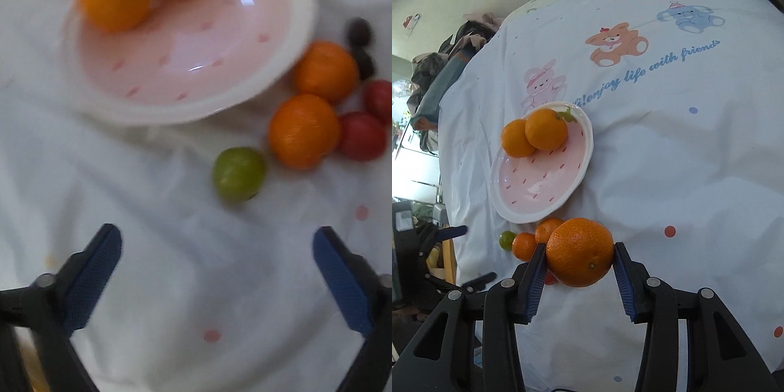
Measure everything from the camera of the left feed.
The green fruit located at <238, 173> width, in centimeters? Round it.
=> Roughly 3 centimeters.
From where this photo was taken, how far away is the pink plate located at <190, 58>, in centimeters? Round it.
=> Roughly 17 centimeters.
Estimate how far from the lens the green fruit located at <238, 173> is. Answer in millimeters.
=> Roughly 139 millimeters.
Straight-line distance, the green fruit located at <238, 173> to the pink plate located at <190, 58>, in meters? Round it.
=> Roughly 0.09 meters.
